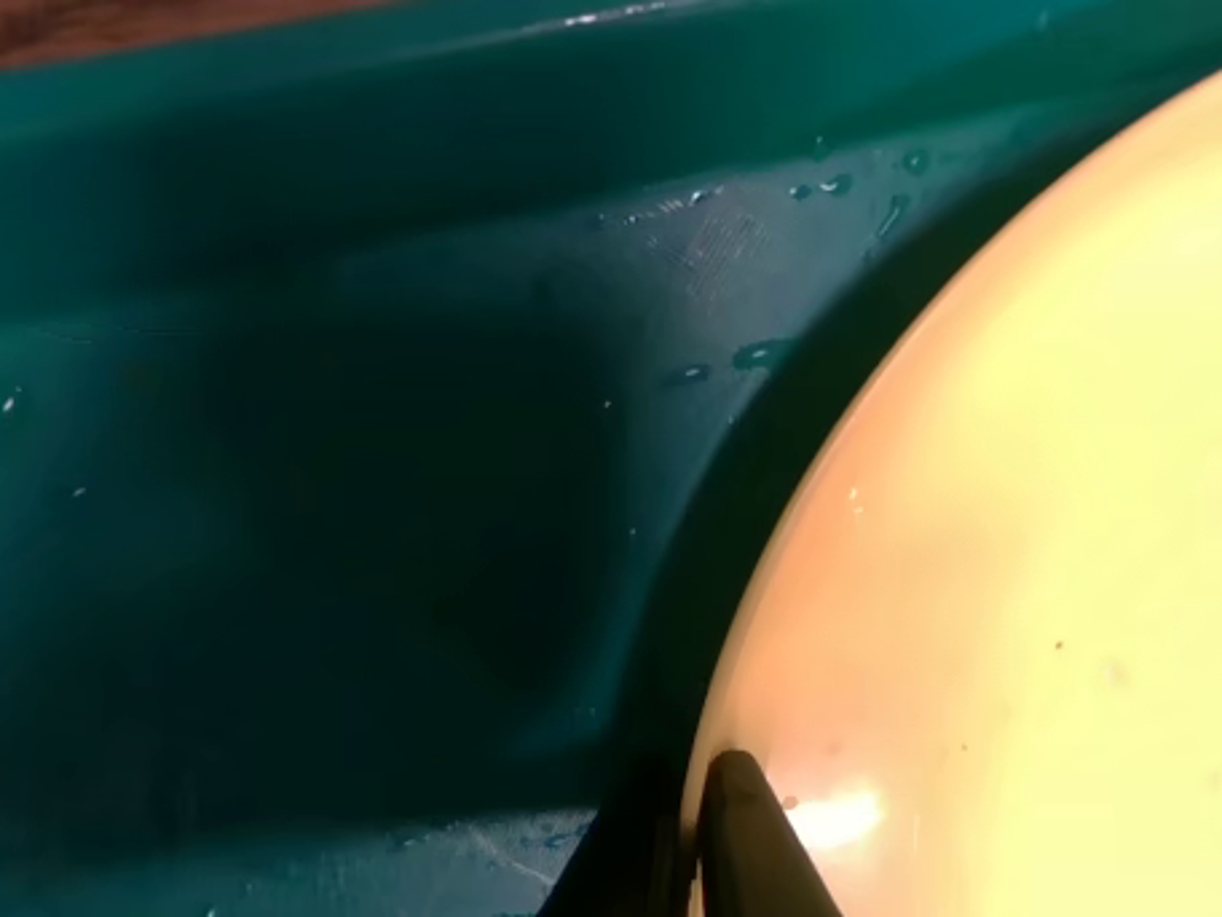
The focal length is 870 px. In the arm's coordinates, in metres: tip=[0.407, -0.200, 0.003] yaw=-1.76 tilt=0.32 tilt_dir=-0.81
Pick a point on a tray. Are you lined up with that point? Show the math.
Tray: pixel (231, 483)
Where the gripper would land: (674, 772)
Gap right in the image ≈ -0.045 m
Gap up in the image ≈ 0.034 m
Image right, in the arm's axes = (cos(yaw), sin(yaw)) = (cos(-1.76), sin(-1.76)) = (-0.188, -0.982)
Image up, in the arm's axes = (-sin(yaw), cos(yaw)) = (0.982, -0.188)
Move = gap right * image right + gap up * image up = -0.045 * (-0.188, -0.982) + 0.034 * (0.982, -0.188) = (0.042, 0.038) m
Goal = tip + move = (0.407, -0.200) + (0.042, 0.038) = (0.449, -0.162) m
Distance to move = sqrt(0.042^2 + 0.038^2) = 0.057 m
Lined up (within 0.02 m)? 0.057 >= 0.02, so no
